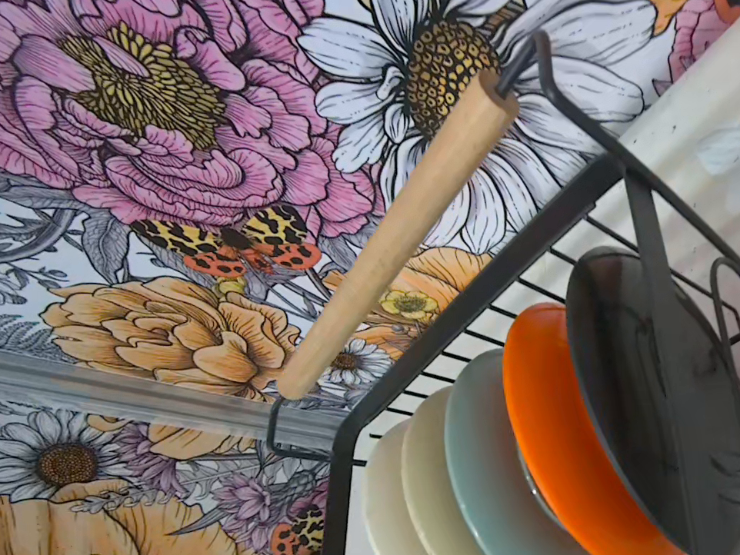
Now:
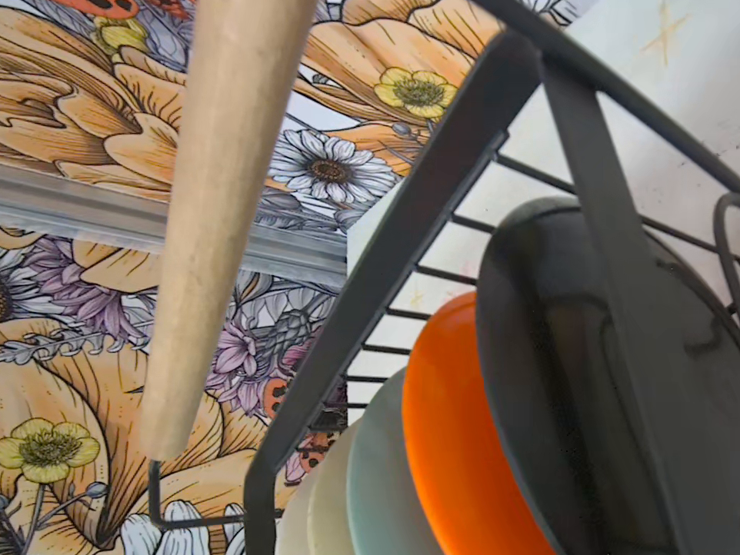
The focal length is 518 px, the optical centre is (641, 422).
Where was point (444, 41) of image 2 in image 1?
[425, 273]
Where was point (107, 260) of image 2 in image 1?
[171, 437]
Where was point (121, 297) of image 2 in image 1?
[176, 463]
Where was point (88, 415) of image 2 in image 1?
[133, 552]
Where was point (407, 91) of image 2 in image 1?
[402, 303]
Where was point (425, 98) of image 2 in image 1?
[414, 306]
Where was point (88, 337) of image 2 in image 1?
[146, 492]
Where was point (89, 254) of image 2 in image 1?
[159, 433]
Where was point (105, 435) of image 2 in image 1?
out of view
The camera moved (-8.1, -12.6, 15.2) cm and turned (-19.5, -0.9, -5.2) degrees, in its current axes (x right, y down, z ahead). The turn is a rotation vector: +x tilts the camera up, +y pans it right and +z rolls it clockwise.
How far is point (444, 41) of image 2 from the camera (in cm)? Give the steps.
Match in image 1: (425, 273)
Lens distortion: small, but non-square pixels can throw off triangulation
Depth by eye: about 36.2 cm
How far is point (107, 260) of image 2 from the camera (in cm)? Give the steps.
Match in image 1: (171, 437)
Lens distortion: small, but non-square pixels can throw off triangulation
Depth by eye: about 54.6 cm
